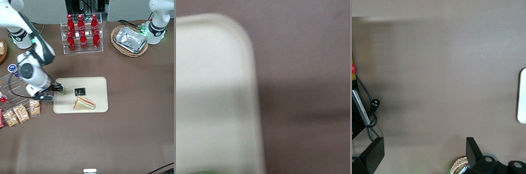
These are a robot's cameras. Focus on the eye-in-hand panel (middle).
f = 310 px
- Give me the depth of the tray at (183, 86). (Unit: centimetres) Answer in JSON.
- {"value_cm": 26.6}
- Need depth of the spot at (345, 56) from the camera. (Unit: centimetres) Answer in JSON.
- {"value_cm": 26.1}
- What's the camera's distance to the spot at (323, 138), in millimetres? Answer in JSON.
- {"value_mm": 270}
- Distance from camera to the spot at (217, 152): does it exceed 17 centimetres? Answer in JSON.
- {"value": true}
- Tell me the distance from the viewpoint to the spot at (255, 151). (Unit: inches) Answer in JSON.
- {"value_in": 10.6}
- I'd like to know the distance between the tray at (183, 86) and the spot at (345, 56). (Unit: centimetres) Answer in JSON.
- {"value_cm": 13.9}
